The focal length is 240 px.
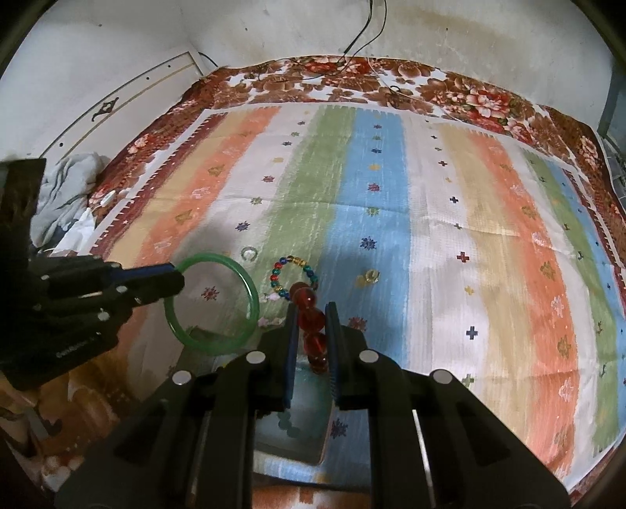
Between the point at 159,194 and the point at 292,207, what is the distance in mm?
322

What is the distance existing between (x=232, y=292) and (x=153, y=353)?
14.2 cm

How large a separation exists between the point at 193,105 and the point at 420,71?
0.899 m

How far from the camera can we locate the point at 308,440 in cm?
18.6

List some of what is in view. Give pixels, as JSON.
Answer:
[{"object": "bangle", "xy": [253, 304]}, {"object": "multicoloured bead bracelet", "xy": [292, 270]}, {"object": "red bead bracelet", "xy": [311, 319]}, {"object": "gold ring", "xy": [370, 276]}, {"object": "small silver ring", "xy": [249, 253]}]

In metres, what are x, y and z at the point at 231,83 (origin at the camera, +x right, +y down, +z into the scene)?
(-0.341, -0.709, 0.779)

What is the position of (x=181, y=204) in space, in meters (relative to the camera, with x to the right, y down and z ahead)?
(-0.256, -0.095, 0.411)

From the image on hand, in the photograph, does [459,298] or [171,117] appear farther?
[171,117]

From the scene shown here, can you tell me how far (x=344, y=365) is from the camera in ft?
0.233

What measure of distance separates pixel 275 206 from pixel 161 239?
210mm

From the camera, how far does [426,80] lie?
639 millimetres

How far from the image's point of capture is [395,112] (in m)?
0.561

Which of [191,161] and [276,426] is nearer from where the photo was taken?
[276,426]

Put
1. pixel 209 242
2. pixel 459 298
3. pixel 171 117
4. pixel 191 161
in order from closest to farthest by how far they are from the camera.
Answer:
pixel 459 298
pixel 209 242
pixel 191 161
pixel 171 117

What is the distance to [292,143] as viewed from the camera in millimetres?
487

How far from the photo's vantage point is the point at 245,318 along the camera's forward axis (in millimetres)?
276

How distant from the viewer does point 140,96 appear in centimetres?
65.8

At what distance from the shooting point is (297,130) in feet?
1.715
